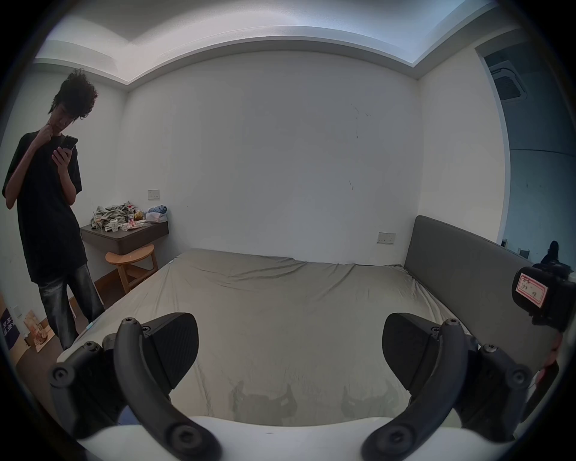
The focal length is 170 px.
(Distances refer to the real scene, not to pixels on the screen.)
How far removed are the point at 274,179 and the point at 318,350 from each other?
1140 millimetres

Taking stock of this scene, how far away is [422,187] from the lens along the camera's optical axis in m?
1.17

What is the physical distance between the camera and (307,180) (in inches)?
49.39

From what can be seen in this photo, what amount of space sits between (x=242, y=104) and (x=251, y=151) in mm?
424

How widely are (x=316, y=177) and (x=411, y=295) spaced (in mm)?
1110

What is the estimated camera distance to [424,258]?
41.89 inches

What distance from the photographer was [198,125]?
115.6 centimetres

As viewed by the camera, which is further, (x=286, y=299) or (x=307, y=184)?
(x=307, y=184)

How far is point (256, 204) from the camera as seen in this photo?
1324 millimetres

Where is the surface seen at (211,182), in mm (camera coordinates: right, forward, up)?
(-639, 1291, 406)

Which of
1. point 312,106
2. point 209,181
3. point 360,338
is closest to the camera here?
point 360,338

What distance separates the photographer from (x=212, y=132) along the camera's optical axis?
3.855ft

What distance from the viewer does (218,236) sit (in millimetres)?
1416

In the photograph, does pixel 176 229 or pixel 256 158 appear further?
pixel 176 229

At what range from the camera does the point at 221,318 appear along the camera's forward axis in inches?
27.87

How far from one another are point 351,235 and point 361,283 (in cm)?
41.2

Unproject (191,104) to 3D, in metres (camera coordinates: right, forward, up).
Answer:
(-0.874, 1.093, 1.144)

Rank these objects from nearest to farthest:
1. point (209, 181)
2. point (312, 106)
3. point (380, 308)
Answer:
point (380, 308) → point (312, 106) → point (209, 181)

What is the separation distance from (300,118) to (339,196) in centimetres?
68.5

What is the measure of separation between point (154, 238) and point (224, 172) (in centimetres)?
86.6

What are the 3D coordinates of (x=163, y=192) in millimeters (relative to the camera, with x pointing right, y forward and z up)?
(-1195, 1326, 367)

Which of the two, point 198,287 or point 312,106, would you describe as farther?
point 312,106

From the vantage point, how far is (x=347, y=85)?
1010 millimetres
